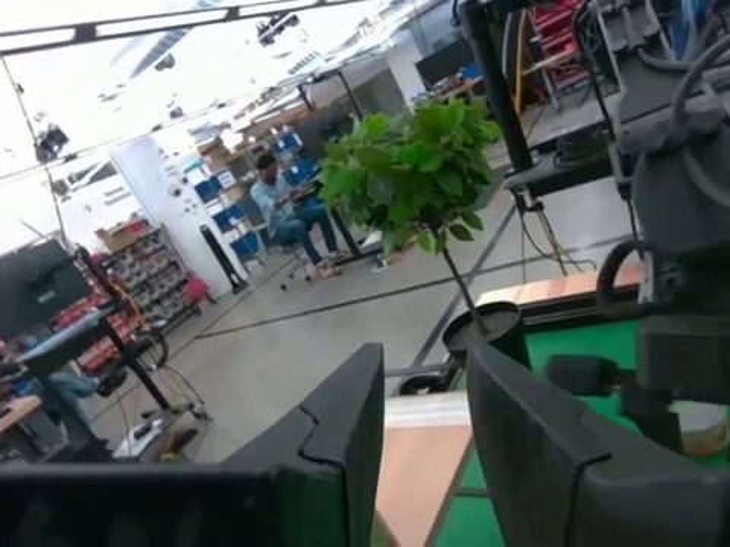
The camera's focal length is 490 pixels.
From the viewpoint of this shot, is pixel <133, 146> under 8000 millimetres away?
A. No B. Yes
B.
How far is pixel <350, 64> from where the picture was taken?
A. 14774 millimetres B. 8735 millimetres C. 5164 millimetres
C.
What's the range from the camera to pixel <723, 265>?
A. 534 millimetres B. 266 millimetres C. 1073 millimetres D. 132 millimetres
B.
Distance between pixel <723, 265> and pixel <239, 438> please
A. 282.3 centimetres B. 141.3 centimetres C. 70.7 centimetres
A.
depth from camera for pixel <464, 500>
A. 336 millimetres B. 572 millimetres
B.
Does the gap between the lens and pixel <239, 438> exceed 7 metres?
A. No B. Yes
A.
